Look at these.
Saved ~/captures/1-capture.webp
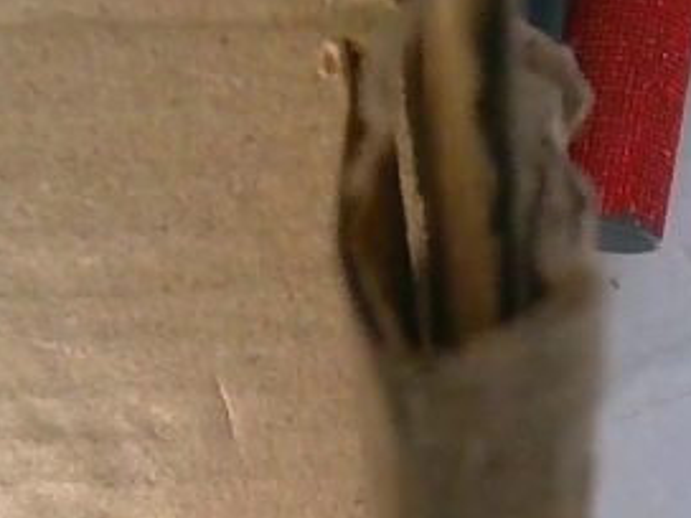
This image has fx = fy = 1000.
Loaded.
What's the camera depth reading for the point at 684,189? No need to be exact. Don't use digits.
twelve inches
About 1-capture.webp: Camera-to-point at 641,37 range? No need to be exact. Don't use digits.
eleven inches
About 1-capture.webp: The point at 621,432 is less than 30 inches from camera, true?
yes
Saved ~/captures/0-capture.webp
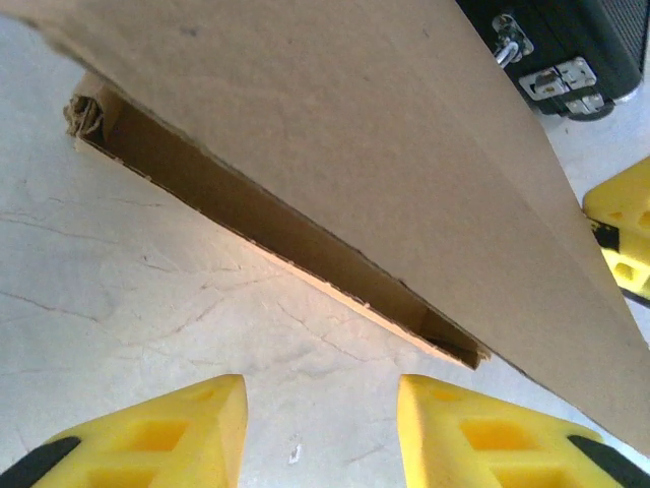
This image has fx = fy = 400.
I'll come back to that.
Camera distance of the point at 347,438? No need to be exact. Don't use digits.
eight inches
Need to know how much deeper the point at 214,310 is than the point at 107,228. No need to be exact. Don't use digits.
one inch
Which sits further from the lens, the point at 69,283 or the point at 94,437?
the point at 69,283
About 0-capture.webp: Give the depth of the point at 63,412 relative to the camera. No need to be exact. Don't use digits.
five inches
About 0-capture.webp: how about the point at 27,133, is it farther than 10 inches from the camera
no
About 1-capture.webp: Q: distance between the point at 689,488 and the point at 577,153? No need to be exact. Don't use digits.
four inches
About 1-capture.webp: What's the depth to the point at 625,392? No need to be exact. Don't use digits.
twelve inches
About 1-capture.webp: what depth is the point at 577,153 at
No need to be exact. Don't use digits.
eleven inches
